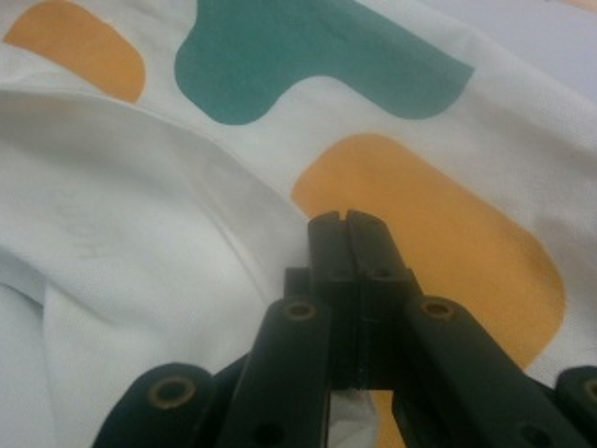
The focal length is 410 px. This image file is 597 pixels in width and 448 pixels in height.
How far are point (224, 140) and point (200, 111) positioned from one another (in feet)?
0.08

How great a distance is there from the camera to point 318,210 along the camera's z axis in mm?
162

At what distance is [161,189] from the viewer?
164 millimetres

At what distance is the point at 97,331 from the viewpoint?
5.19 inches

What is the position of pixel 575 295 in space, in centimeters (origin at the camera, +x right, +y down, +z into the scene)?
(8.0, 2.1, 11.4)

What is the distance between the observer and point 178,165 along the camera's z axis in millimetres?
166

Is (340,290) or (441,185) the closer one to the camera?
(340,290)

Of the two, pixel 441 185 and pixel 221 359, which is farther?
pixel 441 185

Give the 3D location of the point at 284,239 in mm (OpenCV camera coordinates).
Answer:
(-5, 5, 139)

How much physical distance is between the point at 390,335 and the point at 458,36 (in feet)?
0.44

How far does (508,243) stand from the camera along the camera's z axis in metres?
0.13

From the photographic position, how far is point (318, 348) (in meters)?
0.06

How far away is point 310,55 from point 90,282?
130mm

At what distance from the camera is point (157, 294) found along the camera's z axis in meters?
0.14

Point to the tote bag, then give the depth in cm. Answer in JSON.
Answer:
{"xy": [146, 232], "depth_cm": 15.4}

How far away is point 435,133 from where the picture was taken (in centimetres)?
16.1

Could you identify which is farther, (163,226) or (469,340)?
(163,226)

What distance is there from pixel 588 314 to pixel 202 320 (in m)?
0.11
